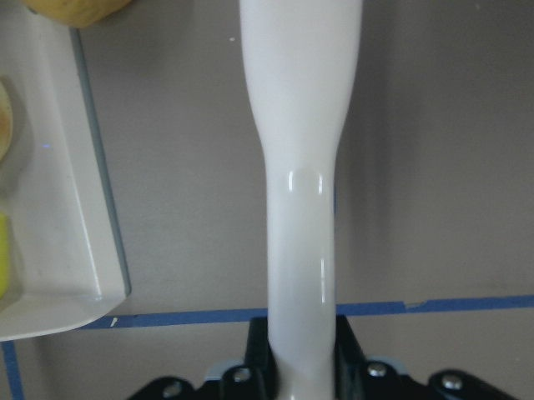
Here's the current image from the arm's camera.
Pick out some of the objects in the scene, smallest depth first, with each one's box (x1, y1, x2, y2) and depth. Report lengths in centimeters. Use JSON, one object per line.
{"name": "yellow round food", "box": [0, 82, 13, 160], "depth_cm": 24.8}
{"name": "yellow object", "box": [0, 213, 10, 298], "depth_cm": 26.5}
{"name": "white plastic tray", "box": [0, 0, 129, 341], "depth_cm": 27.3}
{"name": "blue tape", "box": [80, 295, 534, 329], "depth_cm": 28.3}
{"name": "blue tape", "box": [2, 341, 24, 400], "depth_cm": 29.5}

